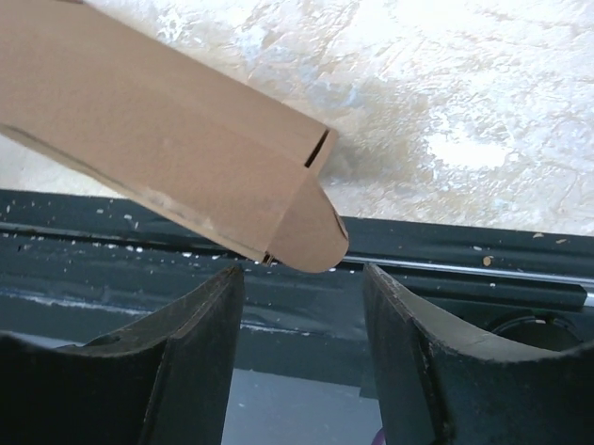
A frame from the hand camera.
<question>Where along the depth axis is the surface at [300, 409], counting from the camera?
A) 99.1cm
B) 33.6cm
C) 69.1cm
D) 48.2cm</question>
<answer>B) 33.6cm</answer>
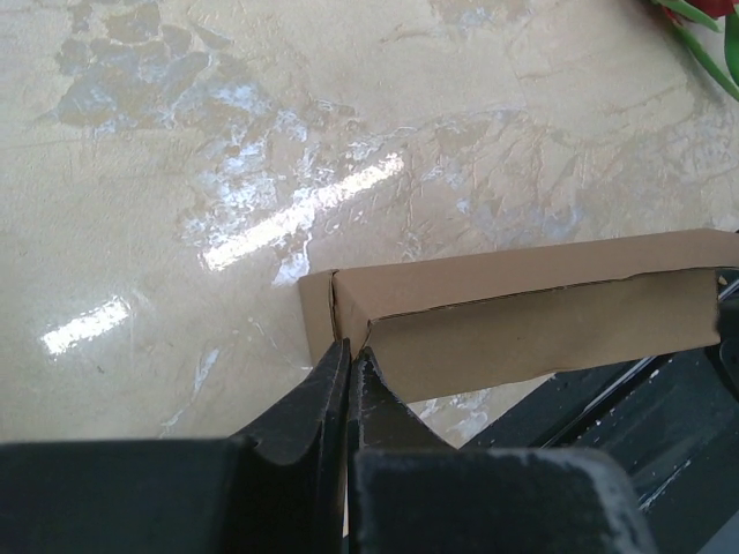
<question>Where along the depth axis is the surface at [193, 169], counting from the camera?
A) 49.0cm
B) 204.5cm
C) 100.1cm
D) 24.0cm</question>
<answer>D) 24.0cm</answer>
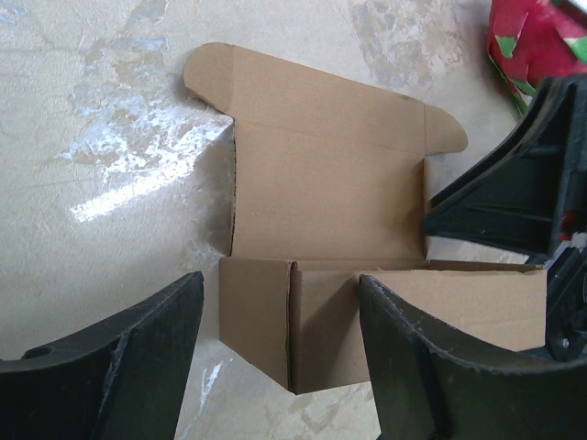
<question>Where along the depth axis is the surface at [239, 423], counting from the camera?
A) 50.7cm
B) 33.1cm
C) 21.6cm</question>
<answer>C) 21.6cm</answer>
